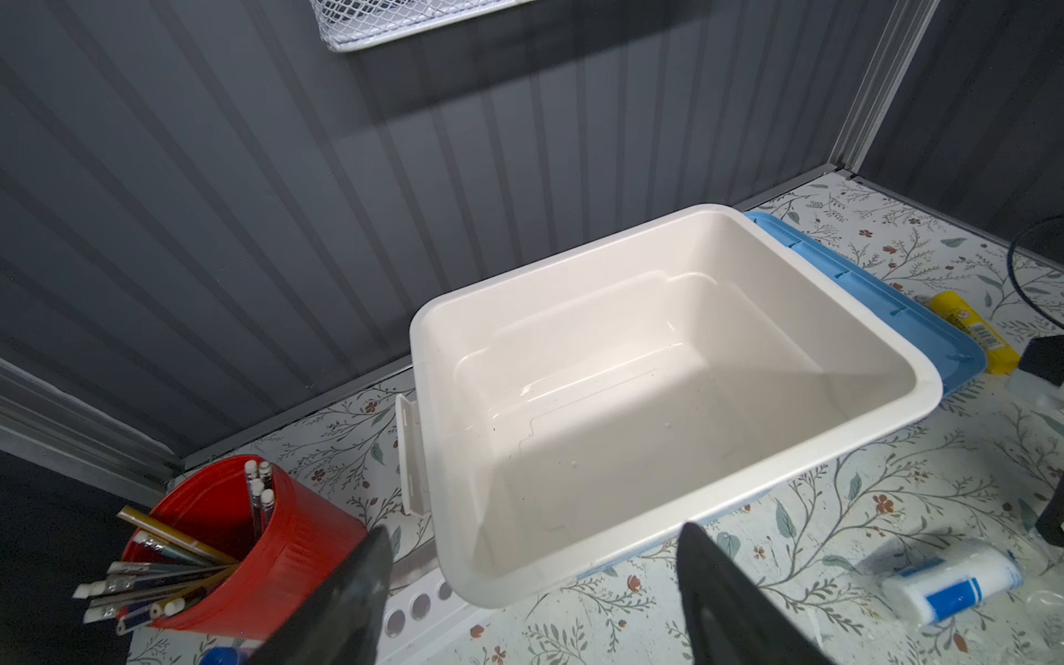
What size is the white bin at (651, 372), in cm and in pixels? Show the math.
True size ~ 35.0 cm
Edge pixels: (403, 479), (852, 297)
Size in pixels = sqrt((852 - 403)**2 + (479 - 297)**2) = 484 px
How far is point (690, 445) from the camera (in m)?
0.40
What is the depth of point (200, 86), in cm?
30.5
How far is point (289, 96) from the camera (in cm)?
33.2
